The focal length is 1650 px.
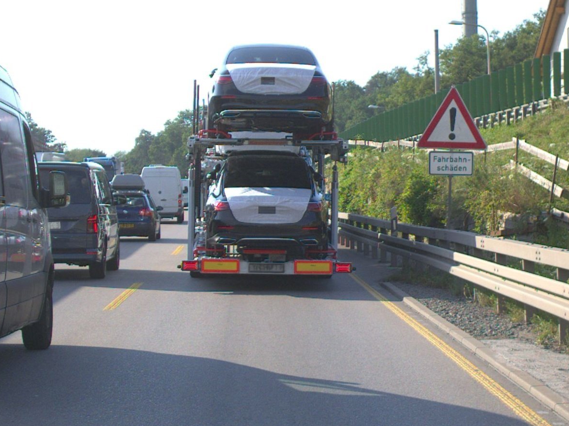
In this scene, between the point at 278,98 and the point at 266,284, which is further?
the point at 266,284

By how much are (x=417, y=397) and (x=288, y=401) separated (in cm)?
97

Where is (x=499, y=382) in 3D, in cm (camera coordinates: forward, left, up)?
(1308, -171, -133)

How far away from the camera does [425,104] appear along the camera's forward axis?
5740 centimetres

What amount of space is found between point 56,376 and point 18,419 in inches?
92.8

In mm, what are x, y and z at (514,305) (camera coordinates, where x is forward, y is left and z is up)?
(19747, -2747, -1096)

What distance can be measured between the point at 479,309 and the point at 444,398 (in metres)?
8.39

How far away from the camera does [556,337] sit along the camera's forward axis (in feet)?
52.0

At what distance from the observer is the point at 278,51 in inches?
938

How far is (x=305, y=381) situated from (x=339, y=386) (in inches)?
17.1

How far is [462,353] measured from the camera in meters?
15.4

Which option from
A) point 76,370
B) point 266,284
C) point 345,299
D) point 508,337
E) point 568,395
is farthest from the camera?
point 266,284

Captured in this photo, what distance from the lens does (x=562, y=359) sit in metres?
14.1

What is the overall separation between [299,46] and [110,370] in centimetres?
1083

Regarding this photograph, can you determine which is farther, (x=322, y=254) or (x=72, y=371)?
(x=322, y=254)

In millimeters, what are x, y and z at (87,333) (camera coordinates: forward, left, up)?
(17351, 2076, -1257)

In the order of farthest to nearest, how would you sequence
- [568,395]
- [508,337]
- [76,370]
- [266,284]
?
[266,284] → [508,337] → [76,370] → [568,395]

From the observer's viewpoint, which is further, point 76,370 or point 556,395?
point 76,370

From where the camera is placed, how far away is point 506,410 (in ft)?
37.5

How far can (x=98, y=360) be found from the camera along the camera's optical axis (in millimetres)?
14716

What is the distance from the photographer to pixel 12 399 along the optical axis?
1189 centimetres

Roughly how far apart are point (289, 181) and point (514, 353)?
972cm

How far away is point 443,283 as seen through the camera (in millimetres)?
25307
